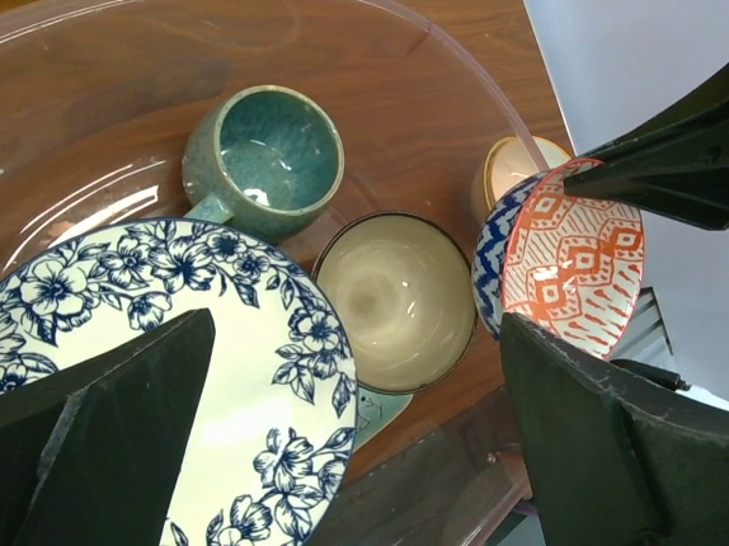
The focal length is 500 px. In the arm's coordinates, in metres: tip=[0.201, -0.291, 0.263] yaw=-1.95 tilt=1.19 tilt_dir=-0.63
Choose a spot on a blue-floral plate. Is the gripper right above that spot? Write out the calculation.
Blue-floral plate: at (269, 443)
Spot straight below the gripper: (182, 359)
Offset right in the picture ≈ 0.042 m
Offset up in the picture ≈ -0.051 m
Picture right, in the arm's axes = (cos(yaw), sin(yaw)) = (cos(-1.95), sin(-1.95)) = (-0.370, -0.929)
Picture up, in the arm's axes = (-sin(yaw), cos(yaw)) = (0.929, -0.370)
Move = offset right · picture right + offset up · picture up = 0.042 · (-0.370, -0.929) + (-0.051) · (0.929, -0.370) = (-0.063, -0.020) m
New position = tip + move = (0.201, -0.291) + (-0.063, -0.020) = (0.138, -0.311) m
Distance to move = √((-0.063)² + (-0.020)²) = 0.066 m
Lined up (within 0.02 m)? 0.066 ≥ 0.02, so no
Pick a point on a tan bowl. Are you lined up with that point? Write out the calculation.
Tan bowl: at (391, 273)
Spot straight below the gripper: (182, 359)
Offset right in the picture ≈ 0.144 m
Offset up in the picture ≈ 0.070 m
Picture right, in the arm's axes = (cos(yaw), sin(yaw)) = (cos(-1.95), sin(-1.95)) = (-0.370, -0.929)
Picture up, in the arm's axes = (-sin(yaw), cos(yaw)) = (0.929, -0.370)
Move = offset right · picture right + offset up · picture up = 0.144 · (-0.370, -0.929) + 0.070 · (0.929, -0.370) = (0.012, -0.160) m
New position = tip + move = (0.201, -0.291) + (0.012, -0.160) = (0.213, -0.451) m
Distance to move = √(0.012² + (-0.160)²) = 0.160 m
Lined up (within 0.02 m)? 0.160 ≥ 0.02, so no
